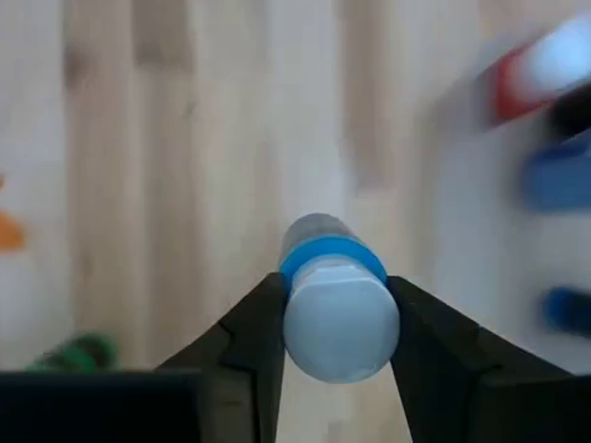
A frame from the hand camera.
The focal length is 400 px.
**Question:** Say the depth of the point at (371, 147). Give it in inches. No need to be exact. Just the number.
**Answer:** 10

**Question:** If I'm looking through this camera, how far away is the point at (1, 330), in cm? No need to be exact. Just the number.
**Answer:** 24

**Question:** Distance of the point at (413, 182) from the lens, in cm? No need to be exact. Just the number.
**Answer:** 27

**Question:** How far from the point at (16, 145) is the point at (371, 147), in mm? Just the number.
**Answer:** 223

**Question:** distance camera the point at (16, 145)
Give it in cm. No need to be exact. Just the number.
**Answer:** 25

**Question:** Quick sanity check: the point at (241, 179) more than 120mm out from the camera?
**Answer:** yes

